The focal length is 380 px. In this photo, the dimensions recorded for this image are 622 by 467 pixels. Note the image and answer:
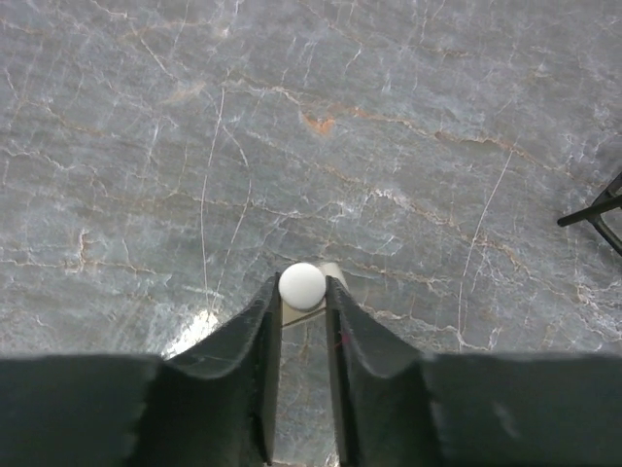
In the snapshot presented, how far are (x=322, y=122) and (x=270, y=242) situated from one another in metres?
0.08

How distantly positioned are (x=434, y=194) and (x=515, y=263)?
0.188 ft

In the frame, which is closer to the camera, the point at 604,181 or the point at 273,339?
the point at 273,339

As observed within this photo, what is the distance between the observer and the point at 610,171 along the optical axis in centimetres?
22.5

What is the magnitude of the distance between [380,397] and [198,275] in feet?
0.51

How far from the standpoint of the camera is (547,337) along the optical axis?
0.20 metres

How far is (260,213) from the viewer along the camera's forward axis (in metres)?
0.20

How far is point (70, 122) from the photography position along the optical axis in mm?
203

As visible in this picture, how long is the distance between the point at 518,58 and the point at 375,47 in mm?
93

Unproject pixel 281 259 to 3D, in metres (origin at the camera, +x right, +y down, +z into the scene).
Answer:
(-0.014, 0.013, 0.195)

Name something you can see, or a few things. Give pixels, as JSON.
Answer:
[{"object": "small clear bottle", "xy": [302, 285]}]

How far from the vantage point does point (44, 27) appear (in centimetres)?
21.6

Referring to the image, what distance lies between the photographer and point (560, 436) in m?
0.03

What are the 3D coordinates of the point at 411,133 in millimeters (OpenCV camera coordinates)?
(59, -58, 220)

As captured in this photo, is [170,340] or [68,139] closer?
[170,340]

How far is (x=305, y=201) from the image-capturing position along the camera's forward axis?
20.4 cm

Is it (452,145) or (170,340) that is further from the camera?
(452,145)

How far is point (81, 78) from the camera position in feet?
0.69
